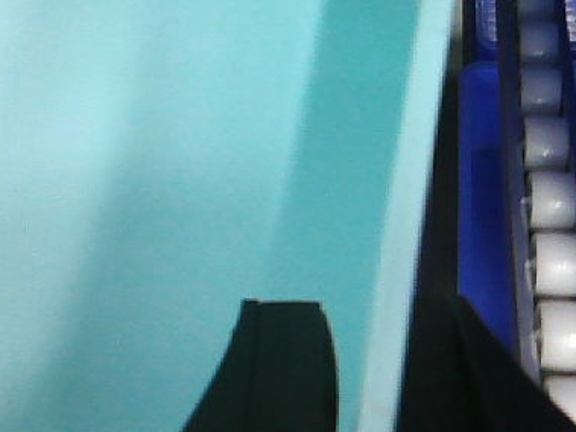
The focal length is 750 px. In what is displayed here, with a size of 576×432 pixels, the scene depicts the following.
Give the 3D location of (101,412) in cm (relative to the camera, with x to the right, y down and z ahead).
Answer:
(-5.0, 5.3, 21.5)

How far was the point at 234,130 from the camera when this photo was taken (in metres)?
0.204

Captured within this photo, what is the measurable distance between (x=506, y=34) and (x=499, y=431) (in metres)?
0.392

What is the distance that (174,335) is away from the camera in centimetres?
20.9

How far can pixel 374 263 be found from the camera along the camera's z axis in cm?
21.1

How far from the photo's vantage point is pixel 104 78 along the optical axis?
0.211 metres

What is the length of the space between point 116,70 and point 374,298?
130 millimetres

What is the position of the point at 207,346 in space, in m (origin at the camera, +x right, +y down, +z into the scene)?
(-0.021, 0.035, 0.210)

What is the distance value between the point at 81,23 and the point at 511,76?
27.3 centimetres

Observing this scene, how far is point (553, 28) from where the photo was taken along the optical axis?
0.437 m

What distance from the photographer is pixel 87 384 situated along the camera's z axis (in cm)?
21.2

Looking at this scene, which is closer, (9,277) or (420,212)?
(420,212)

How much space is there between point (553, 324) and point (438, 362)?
0.904 feet

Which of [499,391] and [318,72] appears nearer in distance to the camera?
[499,391]

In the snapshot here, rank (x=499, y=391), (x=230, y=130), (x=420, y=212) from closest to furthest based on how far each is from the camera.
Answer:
(x=499, y=391) → (x=420, y=212) → (x=230, y=130)

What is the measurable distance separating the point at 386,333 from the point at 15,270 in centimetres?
14.1

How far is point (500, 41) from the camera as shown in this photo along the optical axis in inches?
17.00

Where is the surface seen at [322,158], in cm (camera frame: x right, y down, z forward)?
(1.0, -1.6, 21.0)

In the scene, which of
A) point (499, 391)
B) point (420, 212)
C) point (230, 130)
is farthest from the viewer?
point (230, 130)

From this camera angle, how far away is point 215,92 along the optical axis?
206 millimetres

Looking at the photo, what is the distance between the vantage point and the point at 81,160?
209 millimetres

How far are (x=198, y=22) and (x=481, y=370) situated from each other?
0.502ft
